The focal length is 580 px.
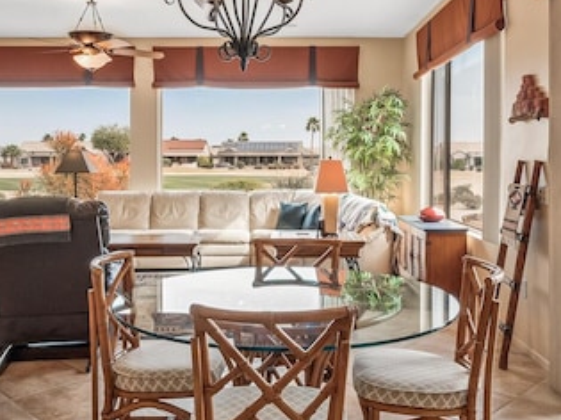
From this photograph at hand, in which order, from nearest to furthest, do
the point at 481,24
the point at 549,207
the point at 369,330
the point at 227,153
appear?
the point at 369,330 → the point at 549,207 → the point at 481,24 → the point at 227,153

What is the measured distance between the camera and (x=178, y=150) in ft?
24.0

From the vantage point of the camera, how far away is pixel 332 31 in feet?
21.5

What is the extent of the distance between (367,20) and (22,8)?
3.54 metres

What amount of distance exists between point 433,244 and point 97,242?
8.37 ft

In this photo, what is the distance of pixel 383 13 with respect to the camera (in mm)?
5754

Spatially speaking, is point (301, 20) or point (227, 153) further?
point (227, 153)

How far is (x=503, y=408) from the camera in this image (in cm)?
292

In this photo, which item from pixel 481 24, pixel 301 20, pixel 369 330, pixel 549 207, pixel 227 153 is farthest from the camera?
pixel 227 153

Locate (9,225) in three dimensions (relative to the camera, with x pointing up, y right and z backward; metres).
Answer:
(-0.08, -1.54, -3.35)

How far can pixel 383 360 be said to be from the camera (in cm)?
224

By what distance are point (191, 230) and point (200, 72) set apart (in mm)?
1958

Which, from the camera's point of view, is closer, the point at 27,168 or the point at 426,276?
the point at 426,276

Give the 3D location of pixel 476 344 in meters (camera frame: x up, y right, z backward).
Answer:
(-0.45, 0.67, -1.97)

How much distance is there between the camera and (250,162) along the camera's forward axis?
737 cm

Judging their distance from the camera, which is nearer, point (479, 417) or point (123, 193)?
point (479, 417)

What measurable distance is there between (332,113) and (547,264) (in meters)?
4.18

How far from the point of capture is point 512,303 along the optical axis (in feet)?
11.4

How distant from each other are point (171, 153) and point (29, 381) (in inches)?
168

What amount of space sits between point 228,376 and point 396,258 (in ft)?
12.5

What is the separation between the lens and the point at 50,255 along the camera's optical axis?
135 inches

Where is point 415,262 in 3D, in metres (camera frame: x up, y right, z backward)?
(-0.43, 1.15, -4.88)

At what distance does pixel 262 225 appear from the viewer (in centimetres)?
656
